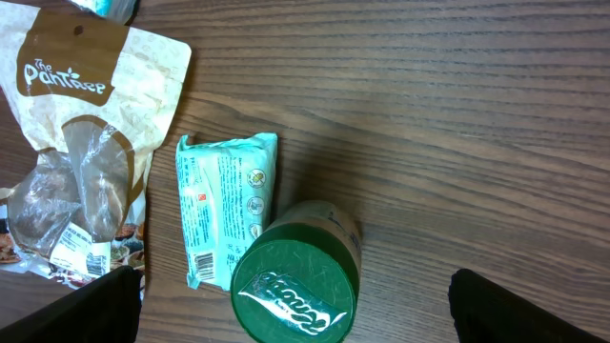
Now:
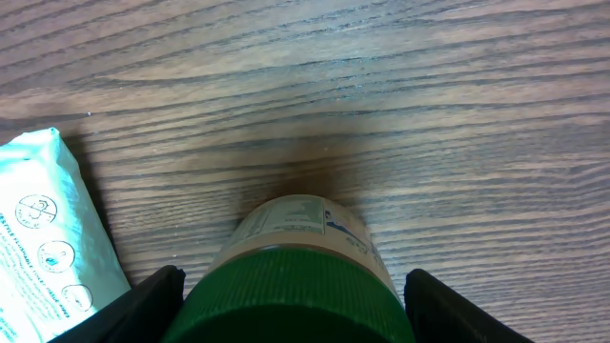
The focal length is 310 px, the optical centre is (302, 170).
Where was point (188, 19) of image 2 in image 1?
[369, 95]
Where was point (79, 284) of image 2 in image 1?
[259, 224]
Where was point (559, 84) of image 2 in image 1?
[589, 214]
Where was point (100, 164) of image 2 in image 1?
[285, 158]
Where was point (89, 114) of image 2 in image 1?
[289, 127]
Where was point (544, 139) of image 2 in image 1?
[565, 244]
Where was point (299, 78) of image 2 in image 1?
[424, 152]
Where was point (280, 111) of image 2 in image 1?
[404, 167]
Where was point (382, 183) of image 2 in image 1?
[449, 231]
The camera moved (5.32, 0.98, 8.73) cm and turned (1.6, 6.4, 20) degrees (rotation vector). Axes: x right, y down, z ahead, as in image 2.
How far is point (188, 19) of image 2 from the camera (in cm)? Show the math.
In image 1: (369, 95)
Lens distortion: small
Without the rotation = (369, 95) rotated by (-1.6, -6.4, -20) degrees = (306, 93)
Shift in x = 306 - 188 = 118 px
Pixels from centre = 306 - 302 = 4 px
Depth = (focal length · move right - pixels from centre · move ahead) / shift = (310 · 5.32 - 4 · 8.73) / 118 = (1649.2 - 34.92) / 118 = 1614.28 / 118 = 13.7 cm
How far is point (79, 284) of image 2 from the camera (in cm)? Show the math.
In image 1: (259, 224)
Lens distortion: small
Without the rotation = (259, 224) rotated by (-1.6, -6.4, -20) degrees = (247, 252)
Shift in x = 247 - 79 = 168 px
Pixels from centre = 247 - 302 = -55 px
Depth = (focal length · move right - pixels from centre · move ahead) / shift = (310 · 5.32 - (-55) · 8.73) / 168 = (1649.2 - (-480.15)) / 168 = 2129.35 / 168 = 12.7 cm
